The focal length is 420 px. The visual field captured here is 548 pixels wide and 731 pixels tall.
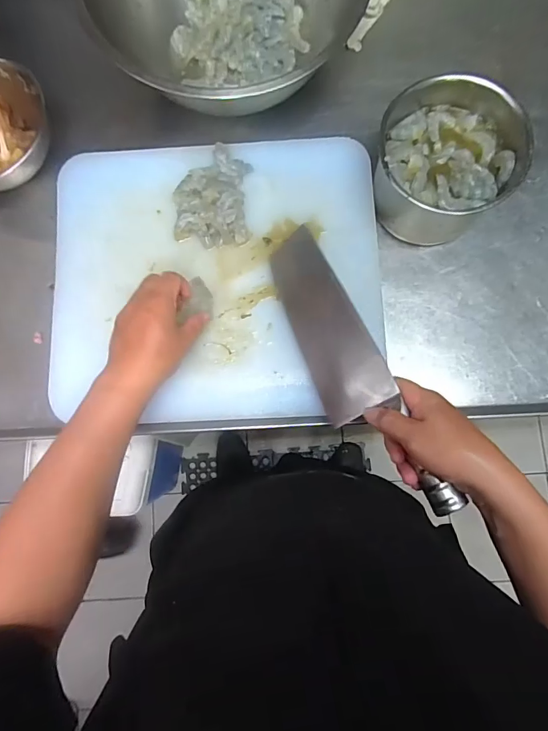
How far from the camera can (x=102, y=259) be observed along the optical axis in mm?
506

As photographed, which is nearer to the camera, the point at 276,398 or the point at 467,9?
the point at 276,398

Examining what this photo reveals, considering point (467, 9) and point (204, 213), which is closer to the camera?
point (204, 213)

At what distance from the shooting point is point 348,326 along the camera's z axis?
435mm

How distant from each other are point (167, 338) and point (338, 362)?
17.8cm

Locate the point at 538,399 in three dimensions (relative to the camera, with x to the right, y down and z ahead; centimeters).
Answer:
(31.1, 4.0, 49.4)

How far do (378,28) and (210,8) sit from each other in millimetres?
232

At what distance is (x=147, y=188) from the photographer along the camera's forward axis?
52.1 cm

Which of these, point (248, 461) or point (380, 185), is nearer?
point (380, 185)

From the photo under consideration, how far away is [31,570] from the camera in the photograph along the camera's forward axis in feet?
1.03

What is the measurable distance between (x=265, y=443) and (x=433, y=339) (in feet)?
2.86

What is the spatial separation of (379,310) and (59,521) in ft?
1.26

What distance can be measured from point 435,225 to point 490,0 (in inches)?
14.10

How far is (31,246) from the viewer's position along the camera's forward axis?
0.68 m

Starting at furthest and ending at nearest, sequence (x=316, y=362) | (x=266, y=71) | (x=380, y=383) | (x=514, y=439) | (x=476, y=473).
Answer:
(x=514, y=439), (x=266, y=71), (x=316, y=362), (x=380, y=383), (x=476, y=473)

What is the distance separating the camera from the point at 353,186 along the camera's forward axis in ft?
1.66

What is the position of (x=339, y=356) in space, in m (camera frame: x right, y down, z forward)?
(0.069, -0.009, 0.446)

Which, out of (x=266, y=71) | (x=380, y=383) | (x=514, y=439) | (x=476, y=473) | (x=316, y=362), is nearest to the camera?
(x=476, y=473)

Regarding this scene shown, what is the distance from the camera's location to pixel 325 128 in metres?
0.57

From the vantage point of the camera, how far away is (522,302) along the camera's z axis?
1.700 ft

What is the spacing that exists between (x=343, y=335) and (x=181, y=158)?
311mm

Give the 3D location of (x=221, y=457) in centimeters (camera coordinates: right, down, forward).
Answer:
(-16.4, 28.9, 131.0)

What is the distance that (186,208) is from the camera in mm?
489
